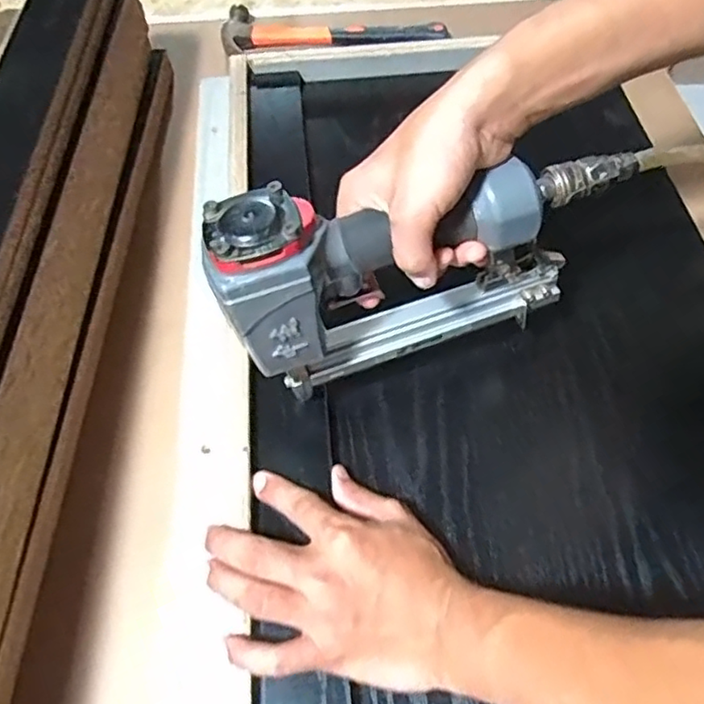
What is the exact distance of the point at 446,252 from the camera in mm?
375

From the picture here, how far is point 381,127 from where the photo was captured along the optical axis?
24.60 inches

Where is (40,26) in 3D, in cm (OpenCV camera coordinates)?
(-25.6, -27.0, 51.8)

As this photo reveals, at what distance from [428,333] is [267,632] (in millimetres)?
208

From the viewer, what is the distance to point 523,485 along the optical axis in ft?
1.56

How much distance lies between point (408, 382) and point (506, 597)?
0.19 metres

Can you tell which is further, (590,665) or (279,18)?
(279,18)

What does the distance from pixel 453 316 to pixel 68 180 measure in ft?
0.97

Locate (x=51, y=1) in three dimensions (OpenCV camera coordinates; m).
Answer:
(-0.257, -0.302, 0.536)

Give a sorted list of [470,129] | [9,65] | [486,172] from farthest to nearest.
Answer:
[9,65]
[486,172]
[470,129]

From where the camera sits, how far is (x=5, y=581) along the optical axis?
41.7cm

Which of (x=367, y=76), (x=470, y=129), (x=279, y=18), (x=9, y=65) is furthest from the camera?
(x=279, y=18)

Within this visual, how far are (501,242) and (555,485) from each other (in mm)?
199

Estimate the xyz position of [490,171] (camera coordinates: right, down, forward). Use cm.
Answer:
(8.2, -10.6, 36.4)

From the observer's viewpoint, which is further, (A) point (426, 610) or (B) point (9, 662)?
(B) point (9, 662)

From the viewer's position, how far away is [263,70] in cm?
65.0

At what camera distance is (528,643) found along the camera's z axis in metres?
0.32

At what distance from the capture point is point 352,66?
0.66 m

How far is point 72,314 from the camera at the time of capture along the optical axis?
50.1 cm

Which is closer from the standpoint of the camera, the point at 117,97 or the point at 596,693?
the point at 596,693

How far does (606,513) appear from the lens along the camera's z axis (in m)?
0.46

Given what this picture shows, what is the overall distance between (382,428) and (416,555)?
109 millimetres
